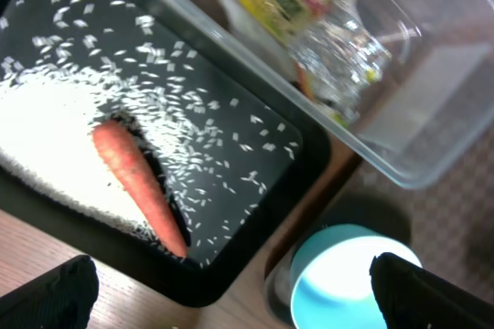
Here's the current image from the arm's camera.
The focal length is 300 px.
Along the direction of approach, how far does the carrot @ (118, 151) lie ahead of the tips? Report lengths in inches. 5.3 inches.
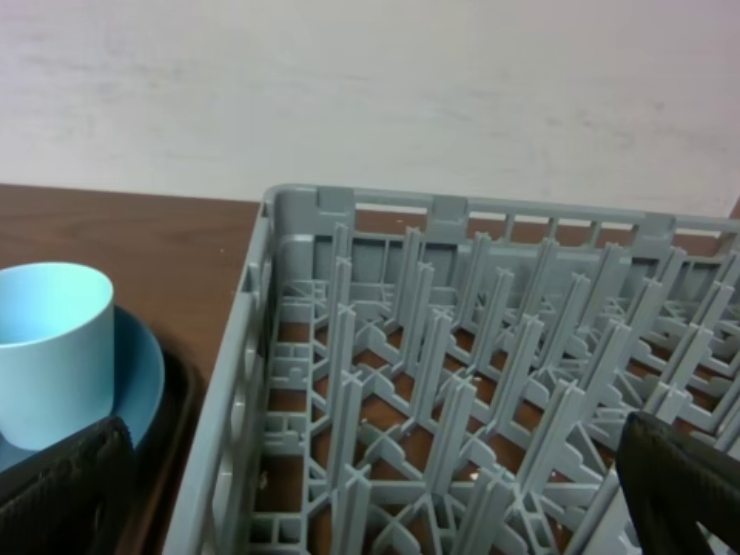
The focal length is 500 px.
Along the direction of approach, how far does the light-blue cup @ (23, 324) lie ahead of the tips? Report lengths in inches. 6.6 inches.
